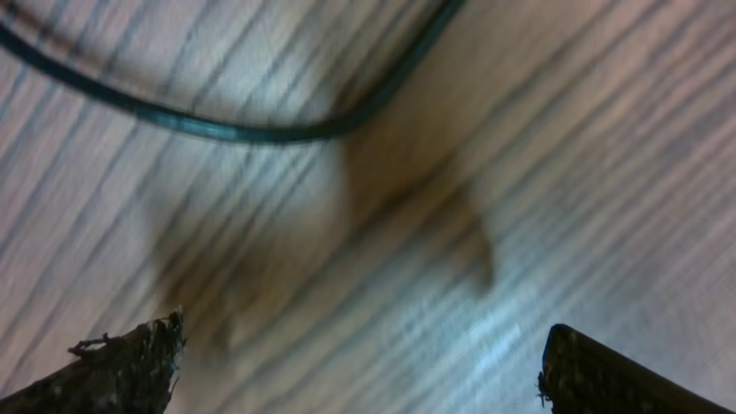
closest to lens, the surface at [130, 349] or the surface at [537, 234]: surface at [130, 349]
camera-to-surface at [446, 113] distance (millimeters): 101
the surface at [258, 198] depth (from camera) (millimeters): 104
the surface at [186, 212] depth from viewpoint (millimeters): 104
